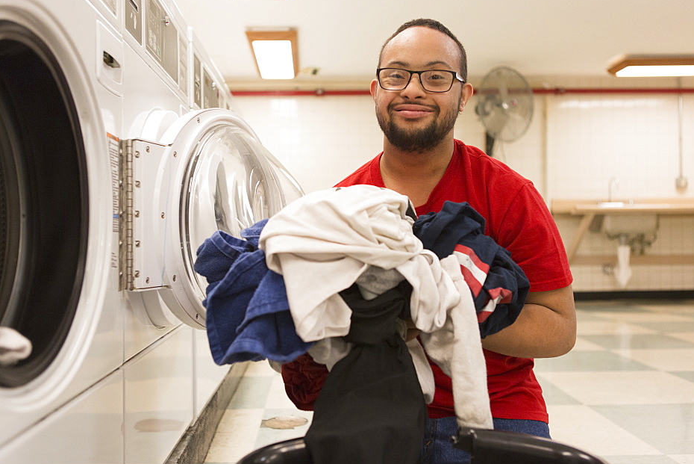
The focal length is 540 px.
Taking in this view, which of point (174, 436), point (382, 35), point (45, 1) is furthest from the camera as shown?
point (382, 35)

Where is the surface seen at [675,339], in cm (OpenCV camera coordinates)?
(237, 78, 396)

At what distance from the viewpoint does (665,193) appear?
6090mm

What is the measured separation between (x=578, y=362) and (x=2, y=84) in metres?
3.41

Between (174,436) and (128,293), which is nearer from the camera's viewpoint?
(128,293)

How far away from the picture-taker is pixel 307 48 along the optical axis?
4.82 m

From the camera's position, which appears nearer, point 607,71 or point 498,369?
point 498,369

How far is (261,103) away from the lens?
5.98 metres

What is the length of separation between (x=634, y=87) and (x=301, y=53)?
12.4 ft

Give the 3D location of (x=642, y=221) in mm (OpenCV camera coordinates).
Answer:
(3072, -109, 5681)

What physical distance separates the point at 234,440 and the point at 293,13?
3058 millimetres

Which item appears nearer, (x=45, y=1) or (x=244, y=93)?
(x=45, y=1)

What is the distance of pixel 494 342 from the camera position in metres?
1.01

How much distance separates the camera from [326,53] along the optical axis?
4.99 metres

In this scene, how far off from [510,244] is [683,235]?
239 inches

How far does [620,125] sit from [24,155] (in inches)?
253

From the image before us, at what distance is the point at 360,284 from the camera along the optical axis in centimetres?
75

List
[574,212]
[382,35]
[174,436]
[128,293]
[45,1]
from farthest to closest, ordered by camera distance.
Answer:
[574,212], [382,35], [174,436], [128,293], [45,1]

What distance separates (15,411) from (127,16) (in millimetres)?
828

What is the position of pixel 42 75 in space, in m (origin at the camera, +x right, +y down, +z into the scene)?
(-0.46, -0.24, 0.80)

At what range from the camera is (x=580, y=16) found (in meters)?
4.16

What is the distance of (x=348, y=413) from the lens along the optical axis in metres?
0.73

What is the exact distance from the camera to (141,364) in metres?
1.17
